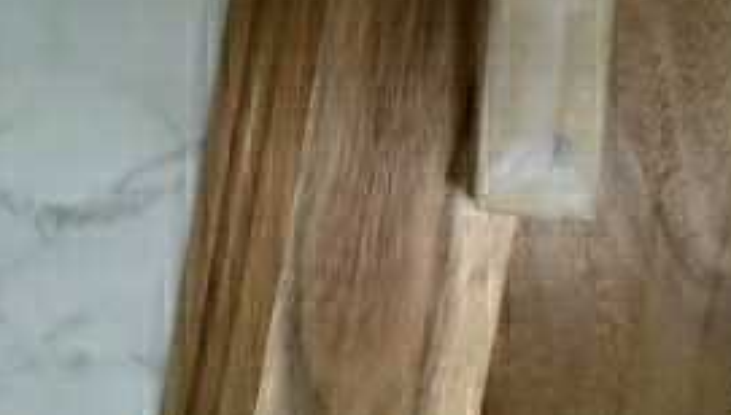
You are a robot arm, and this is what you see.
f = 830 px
(1) From the camera's point of view, which is nearer: the butter located at (548, 25) or the surface at (408, 400)?
Solution: the butter located at (548, 25)
(2) Any idea how far the surface at (79, 152) is from the surface at (408, 400)? (in m)
Solution: 0.123 m
(3) Range to the surface at (9, 117)? (in m)
Solution: 0.260 m
